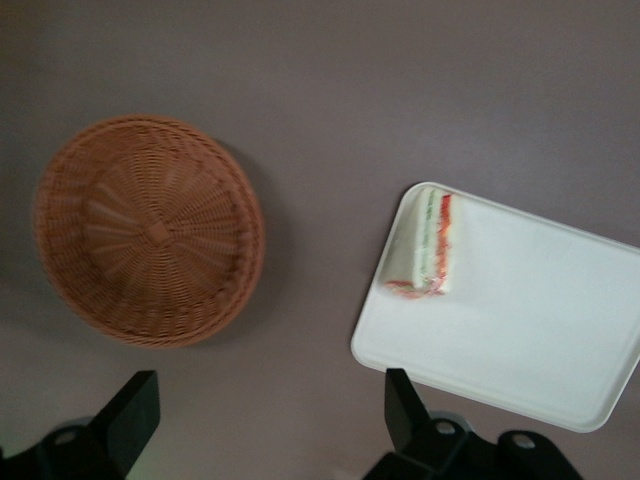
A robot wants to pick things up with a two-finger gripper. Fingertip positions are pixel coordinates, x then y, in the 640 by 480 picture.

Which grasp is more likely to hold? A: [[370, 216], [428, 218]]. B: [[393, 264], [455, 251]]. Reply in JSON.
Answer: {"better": "B", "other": "finger_hits_object"}

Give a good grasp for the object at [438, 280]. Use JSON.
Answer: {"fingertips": [[399, 249], [454, 250]]}

